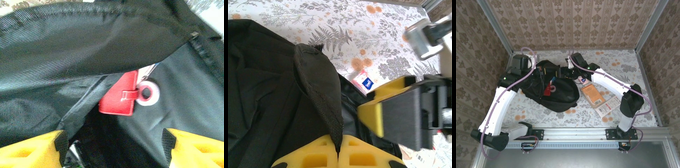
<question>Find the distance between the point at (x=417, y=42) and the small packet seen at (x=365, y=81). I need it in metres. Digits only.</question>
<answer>0.293</answer>
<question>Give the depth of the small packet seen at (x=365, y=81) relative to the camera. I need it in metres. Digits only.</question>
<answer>0.465</answer>
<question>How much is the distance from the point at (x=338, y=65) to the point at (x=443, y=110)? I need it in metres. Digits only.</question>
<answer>0.360</answer>
